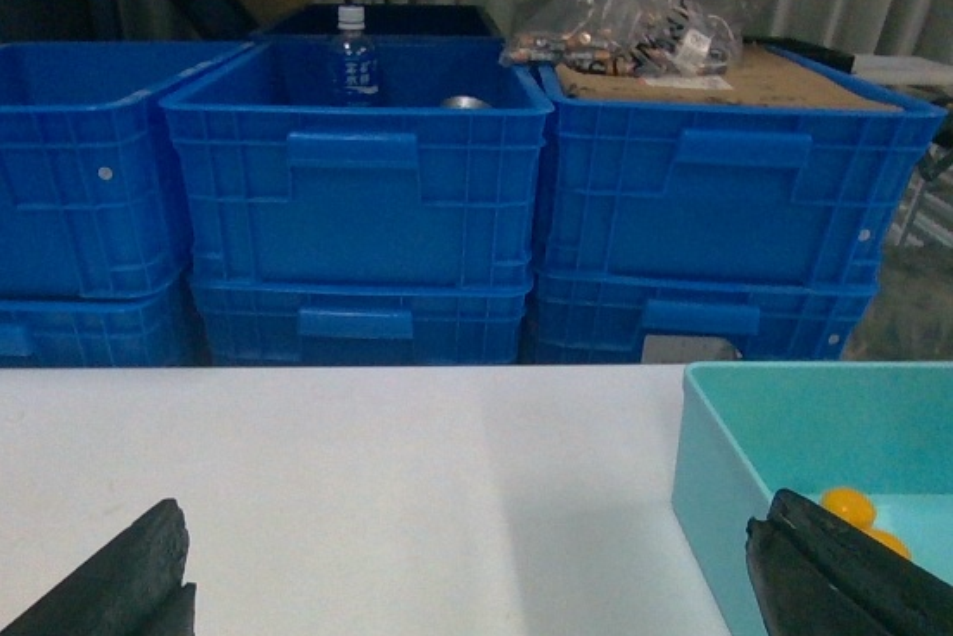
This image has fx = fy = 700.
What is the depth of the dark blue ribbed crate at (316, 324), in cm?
65.3
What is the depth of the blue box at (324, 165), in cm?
57.5
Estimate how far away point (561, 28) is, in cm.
75.5
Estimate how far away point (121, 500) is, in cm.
46.5
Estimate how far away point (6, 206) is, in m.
0.554
